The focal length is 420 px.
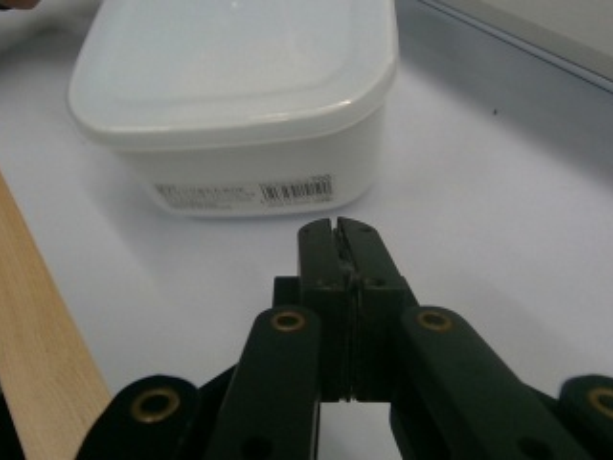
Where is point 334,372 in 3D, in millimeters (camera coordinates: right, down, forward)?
(5, 27, 79)

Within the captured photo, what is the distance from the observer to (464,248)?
0.535 feet

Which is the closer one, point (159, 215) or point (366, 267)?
point (366, 267)

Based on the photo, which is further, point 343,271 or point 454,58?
point 454,58

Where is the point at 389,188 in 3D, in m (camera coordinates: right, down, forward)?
(0.036, -0.018, 0.180)

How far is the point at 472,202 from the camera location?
6.77 inches

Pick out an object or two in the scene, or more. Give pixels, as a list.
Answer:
- container (238,106)

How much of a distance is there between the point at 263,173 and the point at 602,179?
0.445 ft

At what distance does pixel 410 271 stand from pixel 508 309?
0.036 metres

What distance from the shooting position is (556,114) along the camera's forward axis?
0.612 feet

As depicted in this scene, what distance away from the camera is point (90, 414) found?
169 mm

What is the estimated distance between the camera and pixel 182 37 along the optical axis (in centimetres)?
14.9

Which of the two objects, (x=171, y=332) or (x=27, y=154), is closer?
(x=171, y=332)

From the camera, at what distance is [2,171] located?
218mm

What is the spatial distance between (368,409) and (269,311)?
0.085m

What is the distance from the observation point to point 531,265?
156 mm

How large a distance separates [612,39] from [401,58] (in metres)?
0.090

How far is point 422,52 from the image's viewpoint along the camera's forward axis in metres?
0.217
